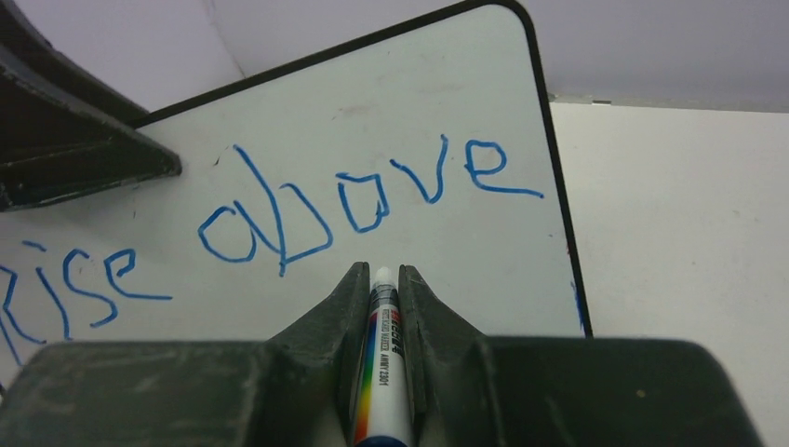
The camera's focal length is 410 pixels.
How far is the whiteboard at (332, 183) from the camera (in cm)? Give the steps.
Actual size ≈ 31.9 cm
Edges: (53, 206), (558, 166)
Size in the image = sqrt((558 - 53)^2 + (206 - 166)^2) = 507 px
Depth = focal length * actual size / size in the image = 410 * 31.9 / 507 = 25.8 cm
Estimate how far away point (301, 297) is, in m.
0.272
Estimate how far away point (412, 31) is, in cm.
22.6
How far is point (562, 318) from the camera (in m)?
0.279
